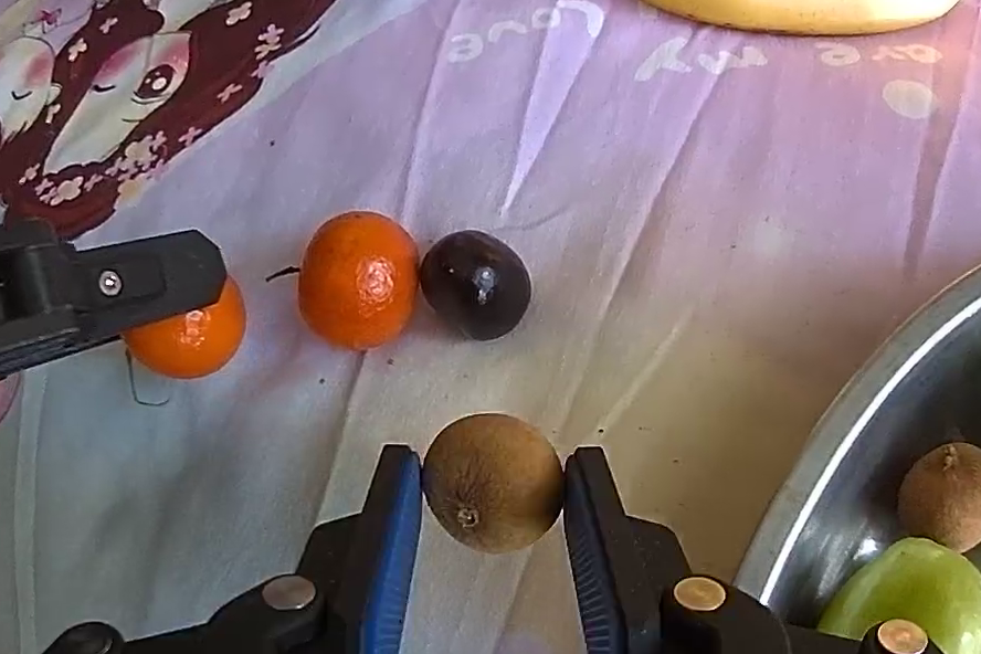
Operator: Which object has the greater depth, the cloth at x=726, y=212 or the brown fruit at x=493, y=476?
Robot: the cloth
Operator: From this photo, how wide is the dark plum at x=474, y=282?
Robot: 29 millimeters
Operator: Could you estimate how far the dark plum at x=474, y=282 is from the camera?
Robot: 167 millimeters
